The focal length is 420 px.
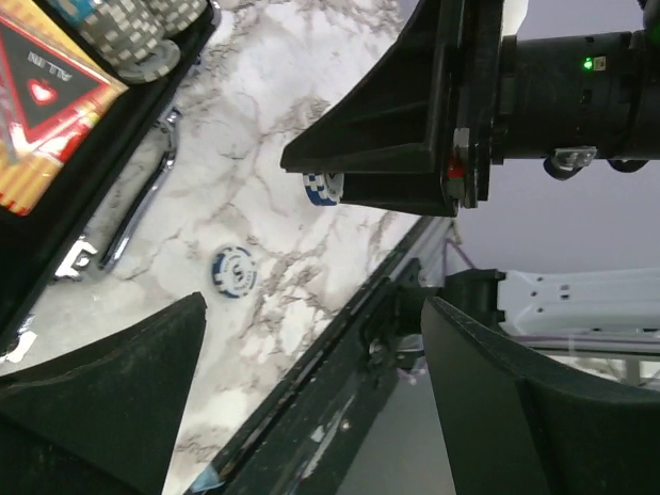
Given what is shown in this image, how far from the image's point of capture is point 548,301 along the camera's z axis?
429mm

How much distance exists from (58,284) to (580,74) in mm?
276

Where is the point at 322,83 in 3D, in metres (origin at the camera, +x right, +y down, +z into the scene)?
(-0.008, -0.180, 0.461)

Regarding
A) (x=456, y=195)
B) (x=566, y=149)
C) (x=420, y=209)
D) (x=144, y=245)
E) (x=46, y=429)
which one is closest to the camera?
(x=46, y=429)

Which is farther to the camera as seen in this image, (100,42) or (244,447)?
(244,447)

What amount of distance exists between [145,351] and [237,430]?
251mm

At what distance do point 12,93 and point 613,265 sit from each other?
0.81 m

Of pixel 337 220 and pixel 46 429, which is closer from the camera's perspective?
pixel 46 429

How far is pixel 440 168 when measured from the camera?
19.4cm

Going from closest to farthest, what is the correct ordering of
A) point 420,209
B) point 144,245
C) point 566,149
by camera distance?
point 566,149 → point 420,209 → point 144,245

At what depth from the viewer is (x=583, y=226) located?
0.70m

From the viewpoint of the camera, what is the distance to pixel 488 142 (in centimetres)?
18.3

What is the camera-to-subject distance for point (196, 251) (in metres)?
0.30

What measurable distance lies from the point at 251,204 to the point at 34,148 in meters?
0.18

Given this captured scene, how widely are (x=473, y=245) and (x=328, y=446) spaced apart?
0.52 meters

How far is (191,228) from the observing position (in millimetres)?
301

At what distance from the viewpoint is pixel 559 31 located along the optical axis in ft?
1.97

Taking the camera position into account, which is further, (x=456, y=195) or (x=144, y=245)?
(x=144, y=245)

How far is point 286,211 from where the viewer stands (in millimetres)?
392

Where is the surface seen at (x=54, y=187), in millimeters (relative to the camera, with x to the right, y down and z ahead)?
(-134, -29, 201)

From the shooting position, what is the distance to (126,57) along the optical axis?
22.7cm

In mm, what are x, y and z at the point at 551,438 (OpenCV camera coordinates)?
(34, 29, 62)

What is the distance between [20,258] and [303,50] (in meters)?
0.34
